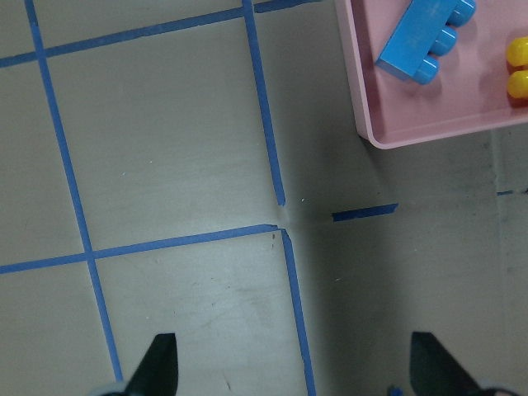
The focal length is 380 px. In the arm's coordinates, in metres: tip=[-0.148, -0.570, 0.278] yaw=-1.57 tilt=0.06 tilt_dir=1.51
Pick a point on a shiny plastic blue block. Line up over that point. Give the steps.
Shiny plastic blue block: at (422, 33)
Spot straight below the gripper: (293, 222)
Offset right in the picture: about 0.128 m
Offset up in the picture: about 0.192 m
Picture right, in the arm's axes = (cos(yaw), sin(yaw)) = (cos(-1.57), sin(-1.57)) = (0.001, -1.000)
Picture up, in the arm's axes = (-sin(yaw), cos(yaw)) = (1.000, 0.001)
Move = offset right * picture right + offset up * picture up = 0.128 * (0.001, -1.000) + 0.192 * (1.000, 0.001) = (0.192, -0.128) m
Target = tip + move = (-0.148, -0.570) + (0.192, -0.128) = (0.044, -0.698) m
Length of the move = sqrt(0.192^2 + (-0.128)^2) = 0.231 m
Lined up already (within 0.02 m)? 0.231 >= 0.02, so no
